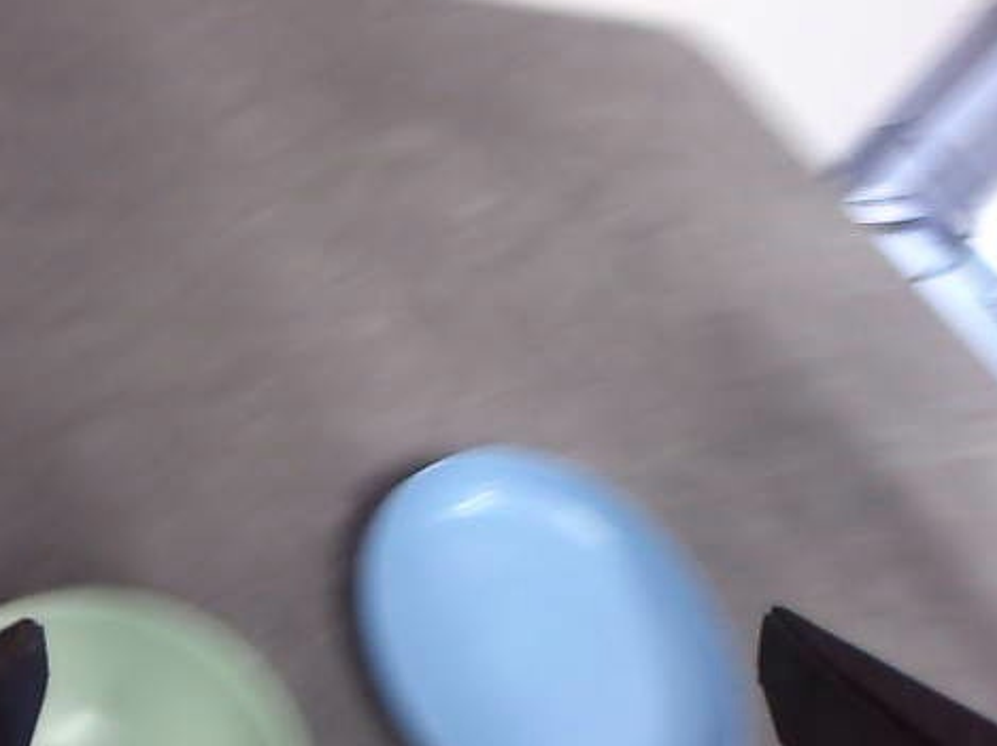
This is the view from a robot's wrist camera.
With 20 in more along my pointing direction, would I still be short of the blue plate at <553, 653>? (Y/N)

N

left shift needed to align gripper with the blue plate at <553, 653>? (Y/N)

N

